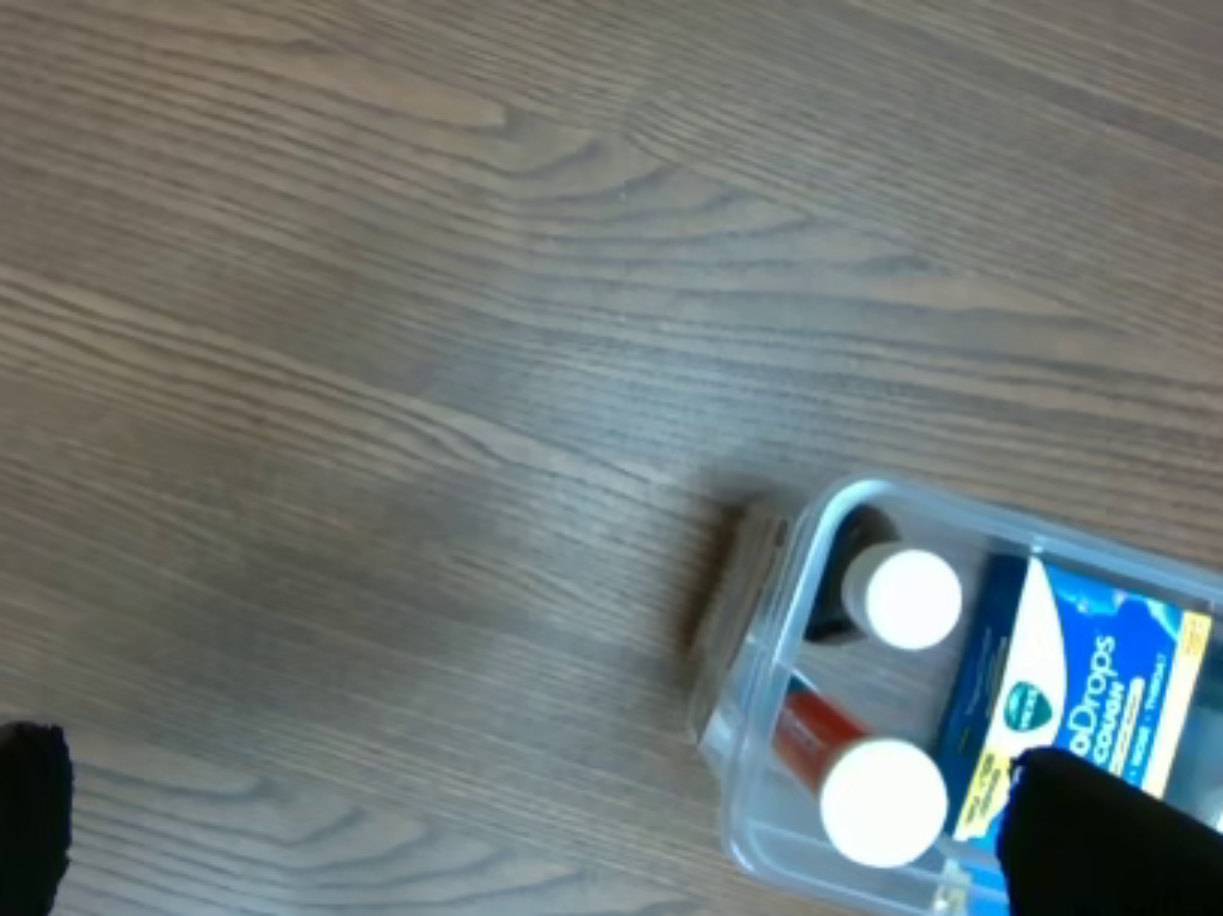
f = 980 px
- From the point of view of a person staring straight into this camera, is the white cap at <878, 797> toward their left or right?
- left
- With the gripper at the image centre, which of its sides is less likely to bump the white cap at <878, 797>, right or left?
- left
